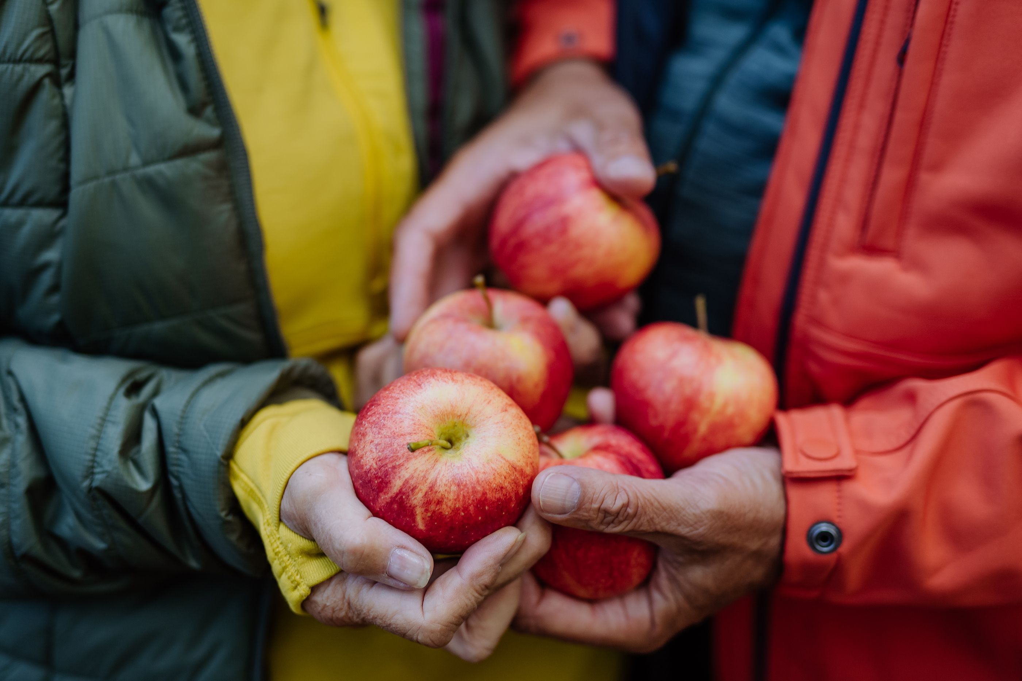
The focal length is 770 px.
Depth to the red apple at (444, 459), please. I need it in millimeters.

Roughly 292 mm.

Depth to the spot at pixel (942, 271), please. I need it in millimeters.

Roughly 329 mm.

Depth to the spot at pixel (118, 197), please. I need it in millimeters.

Roughly 349 mm.

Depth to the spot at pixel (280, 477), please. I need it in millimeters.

Roughly 311 mm.

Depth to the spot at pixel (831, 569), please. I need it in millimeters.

Roughly 340 mm.

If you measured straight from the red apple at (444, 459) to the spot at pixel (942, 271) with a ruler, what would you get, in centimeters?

Roughly 22.5 cm.

